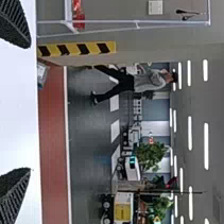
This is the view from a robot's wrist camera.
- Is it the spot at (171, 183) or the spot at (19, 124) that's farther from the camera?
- The spot at (171, 183)
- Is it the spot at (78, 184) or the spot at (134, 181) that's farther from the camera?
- The spot at (134, 181)
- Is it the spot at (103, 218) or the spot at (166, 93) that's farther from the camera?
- The spot at (166, 93)
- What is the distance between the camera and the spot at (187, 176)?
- 852 centimetres
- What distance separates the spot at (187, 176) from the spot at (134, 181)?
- 283 centimetres
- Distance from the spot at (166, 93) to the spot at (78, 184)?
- 624 centimetres
